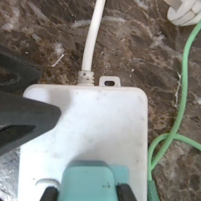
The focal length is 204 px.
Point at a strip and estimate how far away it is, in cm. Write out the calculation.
Position in the image: (99, 120)
Endpoints: (19, 158), (146, 159)
Size in pixels = √((146 - 19)² + (159 - 158)²) = 127 px
True size ≈ 7.6 cm
Distance = focal length × true size / size in pixels = 204 × 7.6 / 127 = 12.2 cm
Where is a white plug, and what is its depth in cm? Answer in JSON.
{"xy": [187, 1], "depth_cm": 13.8}
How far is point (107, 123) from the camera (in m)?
0.12
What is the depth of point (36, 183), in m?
0.12
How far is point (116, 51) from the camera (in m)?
0.16
